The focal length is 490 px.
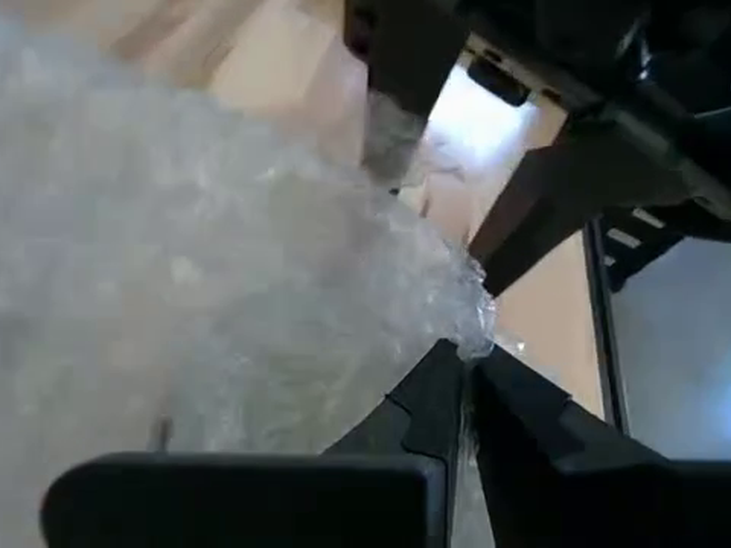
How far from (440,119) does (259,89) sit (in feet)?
0.49

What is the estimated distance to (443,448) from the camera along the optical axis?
2.40 inches

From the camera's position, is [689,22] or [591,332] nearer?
[689,22]

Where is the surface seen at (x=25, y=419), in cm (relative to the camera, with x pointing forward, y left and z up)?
(18.2, 11.7, -5.0)

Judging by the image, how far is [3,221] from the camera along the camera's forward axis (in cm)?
21.9

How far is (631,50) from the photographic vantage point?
0.13 meters

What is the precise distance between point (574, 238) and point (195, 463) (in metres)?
0.37

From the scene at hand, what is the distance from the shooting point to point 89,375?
191 mm

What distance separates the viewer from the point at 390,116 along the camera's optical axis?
14.6 centimetres

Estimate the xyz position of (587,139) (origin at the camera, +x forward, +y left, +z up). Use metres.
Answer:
(0.134, -0.063, 0.038)

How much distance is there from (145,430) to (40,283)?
3.04 inches

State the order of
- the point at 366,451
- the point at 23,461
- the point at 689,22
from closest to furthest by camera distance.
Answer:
the point at 366,451
the point at 689,22
the point at 23,461

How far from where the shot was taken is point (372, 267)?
6.27 inches

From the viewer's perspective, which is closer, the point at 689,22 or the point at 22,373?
the point at 689,22

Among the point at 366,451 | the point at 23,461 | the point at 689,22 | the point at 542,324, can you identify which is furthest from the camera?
the point at 542,324

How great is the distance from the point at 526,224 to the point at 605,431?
90 millimetres

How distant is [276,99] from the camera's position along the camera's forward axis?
13.30 inches

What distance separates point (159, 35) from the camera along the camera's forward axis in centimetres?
32.9

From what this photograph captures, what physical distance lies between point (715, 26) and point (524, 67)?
5.0cm

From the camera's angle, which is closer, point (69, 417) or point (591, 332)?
point (69, 417)

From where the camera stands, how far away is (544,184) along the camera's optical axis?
14.3 centimetres

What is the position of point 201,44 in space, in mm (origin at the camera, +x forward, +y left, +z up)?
(339, 107, 152)

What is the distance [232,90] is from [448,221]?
164mm
